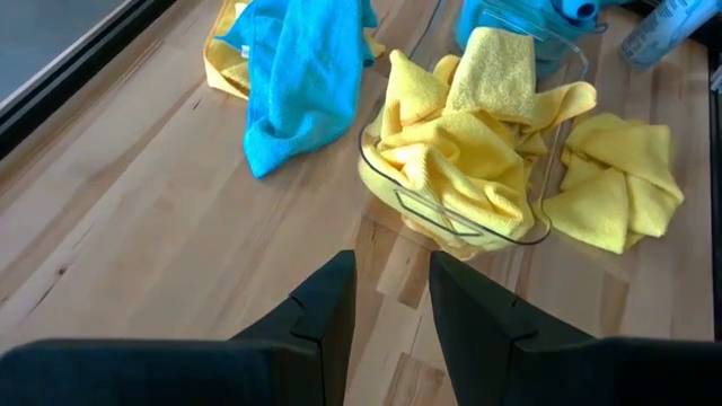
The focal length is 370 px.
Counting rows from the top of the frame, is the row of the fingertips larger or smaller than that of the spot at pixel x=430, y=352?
smaller
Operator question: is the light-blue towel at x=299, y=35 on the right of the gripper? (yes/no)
no
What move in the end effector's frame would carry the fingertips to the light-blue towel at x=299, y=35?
left by 8.1 centimeters, up by 9.5 centimeters, forward by 34.0 centimeters
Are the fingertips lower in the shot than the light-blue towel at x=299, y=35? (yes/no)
yes
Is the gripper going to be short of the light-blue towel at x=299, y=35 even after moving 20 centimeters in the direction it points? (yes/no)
yes
